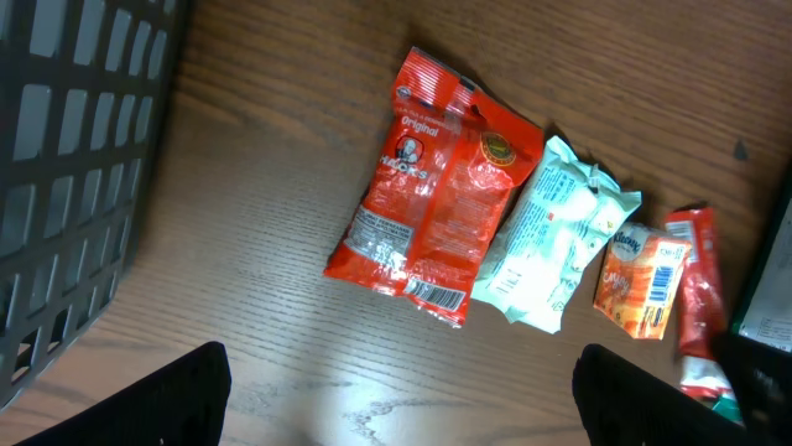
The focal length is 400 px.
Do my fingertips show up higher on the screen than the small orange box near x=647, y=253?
no
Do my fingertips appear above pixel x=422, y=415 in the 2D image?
yes
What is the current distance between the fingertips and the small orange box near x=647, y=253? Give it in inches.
10 in
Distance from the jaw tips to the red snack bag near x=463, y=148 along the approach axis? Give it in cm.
18 cm
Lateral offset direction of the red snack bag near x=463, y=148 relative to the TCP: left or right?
right
